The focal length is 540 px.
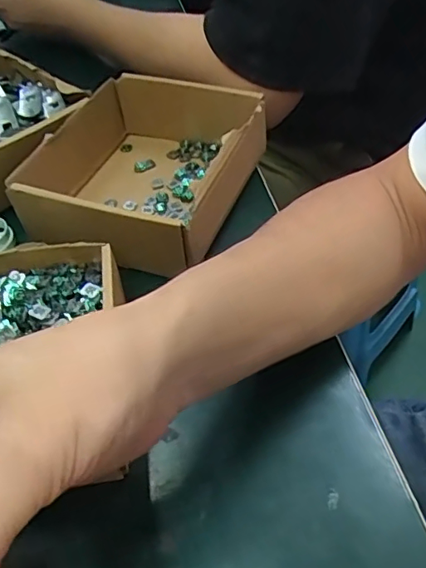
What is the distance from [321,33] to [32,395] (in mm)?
404

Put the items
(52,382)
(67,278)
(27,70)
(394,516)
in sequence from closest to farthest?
(52,382) → (394,516) → (67,278) → (27,70)

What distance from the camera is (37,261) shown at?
34.3 centimetres

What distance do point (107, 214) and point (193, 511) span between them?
0.194 meters

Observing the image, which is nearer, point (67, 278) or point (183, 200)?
point (67, 278)

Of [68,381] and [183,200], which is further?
[183,200]

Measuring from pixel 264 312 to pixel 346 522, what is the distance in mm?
112

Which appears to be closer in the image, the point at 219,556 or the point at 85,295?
the point at 219,556

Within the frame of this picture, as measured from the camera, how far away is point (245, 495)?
11.03 inches

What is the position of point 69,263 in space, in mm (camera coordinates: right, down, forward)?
(-90, -13, 345)

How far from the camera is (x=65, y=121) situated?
0.435 m

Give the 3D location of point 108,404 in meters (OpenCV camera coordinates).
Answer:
(-0.035, 0.041, 0.183)

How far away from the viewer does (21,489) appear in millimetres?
164

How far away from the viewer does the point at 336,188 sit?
354 mm

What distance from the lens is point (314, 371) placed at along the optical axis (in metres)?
0.322

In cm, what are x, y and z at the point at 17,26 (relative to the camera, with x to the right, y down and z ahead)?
(-21.3, -28.0, 60.8)

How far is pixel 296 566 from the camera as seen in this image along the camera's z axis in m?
0.250

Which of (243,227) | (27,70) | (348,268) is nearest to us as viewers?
(348,268)

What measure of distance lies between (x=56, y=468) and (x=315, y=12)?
411mm

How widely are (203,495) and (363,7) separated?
424 mm

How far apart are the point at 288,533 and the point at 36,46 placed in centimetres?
59.5

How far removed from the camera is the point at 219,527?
0.267m

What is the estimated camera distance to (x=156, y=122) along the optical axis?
0.486 metres
